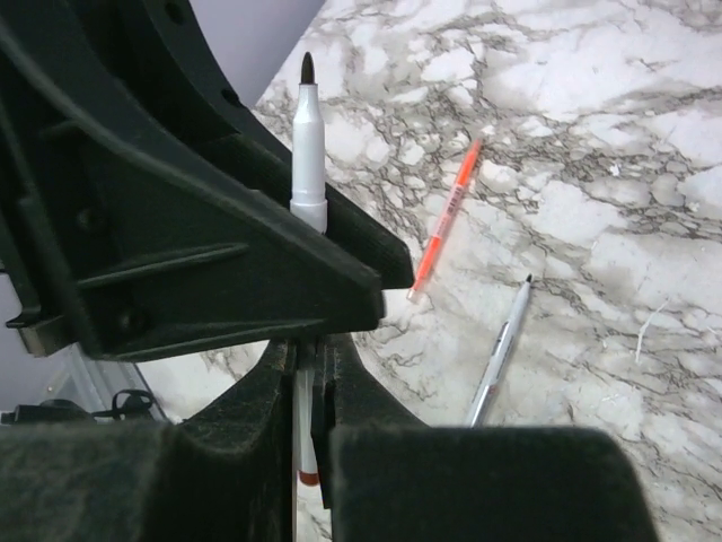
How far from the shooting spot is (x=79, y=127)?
0.11 metres

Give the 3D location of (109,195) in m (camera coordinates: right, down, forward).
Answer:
(-0.065, -0.019, 0.123)

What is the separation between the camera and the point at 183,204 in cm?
11.6

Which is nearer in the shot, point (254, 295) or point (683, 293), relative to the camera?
point (254, 295)

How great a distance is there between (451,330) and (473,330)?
16 millimetres

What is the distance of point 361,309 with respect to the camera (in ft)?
0.36

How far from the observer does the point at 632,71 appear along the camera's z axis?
36.6cm

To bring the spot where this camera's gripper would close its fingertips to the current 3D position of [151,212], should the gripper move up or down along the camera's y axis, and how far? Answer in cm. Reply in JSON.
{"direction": "up", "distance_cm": 3.4}

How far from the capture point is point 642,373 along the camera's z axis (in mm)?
288

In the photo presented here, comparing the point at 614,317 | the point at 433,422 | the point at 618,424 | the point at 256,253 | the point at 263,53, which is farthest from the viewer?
the point at 263,53

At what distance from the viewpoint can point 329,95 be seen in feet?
1.84

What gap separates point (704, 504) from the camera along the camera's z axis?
252 millimetres

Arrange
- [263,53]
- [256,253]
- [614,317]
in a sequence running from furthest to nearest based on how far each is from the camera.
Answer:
1. [263,53]
2. [614,317]
3. [256,253]

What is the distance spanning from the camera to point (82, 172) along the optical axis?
4.80 inches

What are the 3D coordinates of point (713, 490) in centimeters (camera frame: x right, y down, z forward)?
(17.8, 11.1, 25.2)

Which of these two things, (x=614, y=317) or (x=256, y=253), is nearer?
(x=256, y=253)

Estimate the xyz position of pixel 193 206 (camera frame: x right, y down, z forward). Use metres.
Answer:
(-0.040, -0.015, 0.115)

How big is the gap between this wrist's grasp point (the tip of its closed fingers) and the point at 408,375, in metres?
0.23

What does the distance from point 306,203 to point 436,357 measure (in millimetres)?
261

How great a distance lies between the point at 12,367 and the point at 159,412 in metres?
0.28

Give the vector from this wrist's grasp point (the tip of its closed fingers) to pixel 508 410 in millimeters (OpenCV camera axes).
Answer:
(109, 71, 172)

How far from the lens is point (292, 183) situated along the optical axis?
0.415ft

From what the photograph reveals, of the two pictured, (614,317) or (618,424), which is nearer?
(618,424)

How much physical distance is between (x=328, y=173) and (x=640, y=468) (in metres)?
0.37

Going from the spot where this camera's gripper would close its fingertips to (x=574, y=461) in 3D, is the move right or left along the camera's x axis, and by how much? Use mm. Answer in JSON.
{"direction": "right", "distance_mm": 28}

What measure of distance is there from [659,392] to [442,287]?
0.16 meters

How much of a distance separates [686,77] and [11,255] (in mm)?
404
